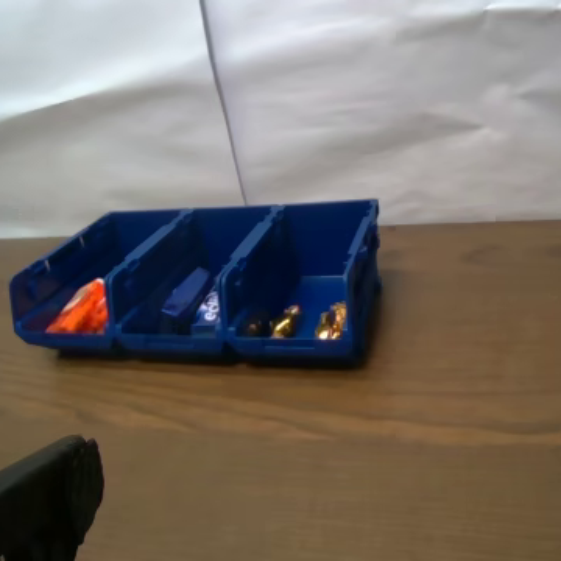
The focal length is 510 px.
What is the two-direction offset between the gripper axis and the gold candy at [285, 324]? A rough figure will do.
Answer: 5 cm to the left, 16 cm down
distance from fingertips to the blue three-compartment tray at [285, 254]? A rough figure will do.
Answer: Approximately 40 cm
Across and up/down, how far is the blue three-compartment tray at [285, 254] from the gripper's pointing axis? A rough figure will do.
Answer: 6 cm to the left, 13 cm down
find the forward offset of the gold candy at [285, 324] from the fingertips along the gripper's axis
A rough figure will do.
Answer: Approximately 29 cm
